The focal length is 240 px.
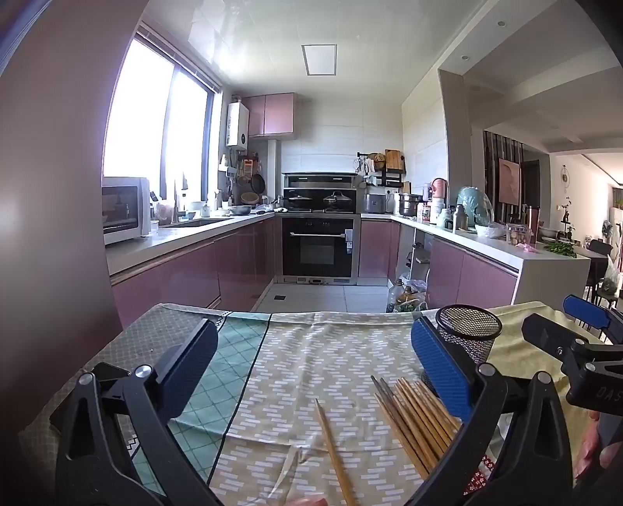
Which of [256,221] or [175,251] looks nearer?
[175,251]

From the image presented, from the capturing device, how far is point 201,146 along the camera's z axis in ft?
7.126

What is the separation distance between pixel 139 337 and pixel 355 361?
36.7 cm

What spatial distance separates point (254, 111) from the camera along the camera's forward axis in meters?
2.546

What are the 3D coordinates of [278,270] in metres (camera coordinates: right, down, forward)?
(-0.383, 0.208, 2.655)

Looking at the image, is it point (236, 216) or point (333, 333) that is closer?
point (333, 333)

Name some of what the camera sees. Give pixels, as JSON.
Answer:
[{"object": "mesh cup", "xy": [469, 331]}]

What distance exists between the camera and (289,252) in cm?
260.0

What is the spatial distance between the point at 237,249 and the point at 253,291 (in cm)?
48.6

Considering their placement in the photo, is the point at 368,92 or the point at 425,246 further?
the point at 368,92

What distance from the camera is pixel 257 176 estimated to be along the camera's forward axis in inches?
114.37

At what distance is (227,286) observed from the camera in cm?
136.9

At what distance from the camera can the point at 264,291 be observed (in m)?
2.328

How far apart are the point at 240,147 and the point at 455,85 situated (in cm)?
238.5

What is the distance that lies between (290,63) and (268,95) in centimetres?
78.8

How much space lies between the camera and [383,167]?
2.818 m

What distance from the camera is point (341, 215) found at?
8.141ft

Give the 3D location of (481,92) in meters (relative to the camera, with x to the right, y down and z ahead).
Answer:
(1.954, -1.865, 1.792)
